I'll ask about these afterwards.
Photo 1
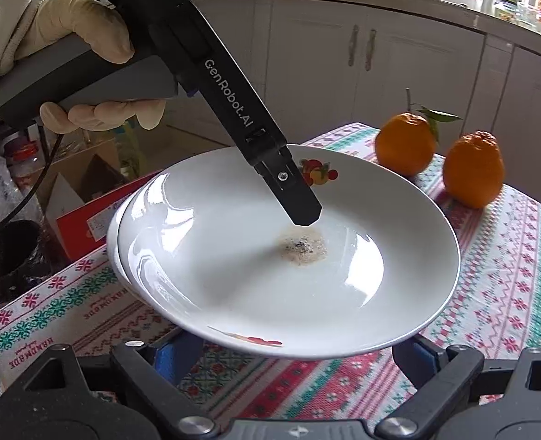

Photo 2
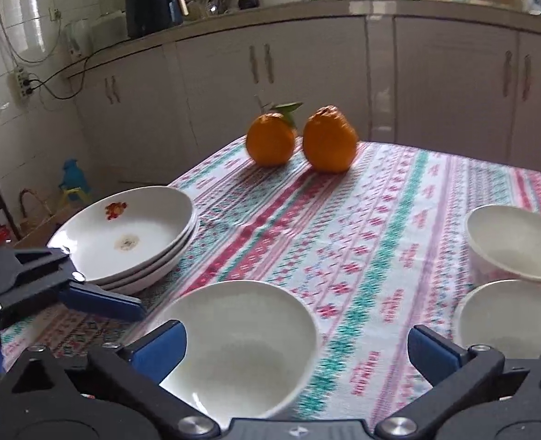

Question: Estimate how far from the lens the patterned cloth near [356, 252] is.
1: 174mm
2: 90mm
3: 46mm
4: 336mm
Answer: 4

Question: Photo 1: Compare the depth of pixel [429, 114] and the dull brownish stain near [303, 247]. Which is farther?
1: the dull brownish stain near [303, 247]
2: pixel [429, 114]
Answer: 2

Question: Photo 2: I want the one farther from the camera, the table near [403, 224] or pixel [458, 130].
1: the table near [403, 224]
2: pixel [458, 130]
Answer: 2

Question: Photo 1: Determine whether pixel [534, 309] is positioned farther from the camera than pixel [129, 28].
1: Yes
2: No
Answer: 1

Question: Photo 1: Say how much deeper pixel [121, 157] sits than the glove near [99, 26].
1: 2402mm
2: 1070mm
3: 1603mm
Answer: 2

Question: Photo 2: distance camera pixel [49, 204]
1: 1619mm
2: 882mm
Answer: 1

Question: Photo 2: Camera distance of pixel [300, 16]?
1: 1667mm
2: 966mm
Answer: 2

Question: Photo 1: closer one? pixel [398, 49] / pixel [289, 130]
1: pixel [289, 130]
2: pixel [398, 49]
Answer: 2

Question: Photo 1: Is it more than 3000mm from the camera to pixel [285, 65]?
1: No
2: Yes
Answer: 1

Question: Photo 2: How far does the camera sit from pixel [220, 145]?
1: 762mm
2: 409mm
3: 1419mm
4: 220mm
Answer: 3

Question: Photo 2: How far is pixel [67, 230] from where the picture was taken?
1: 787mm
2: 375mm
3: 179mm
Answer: 2

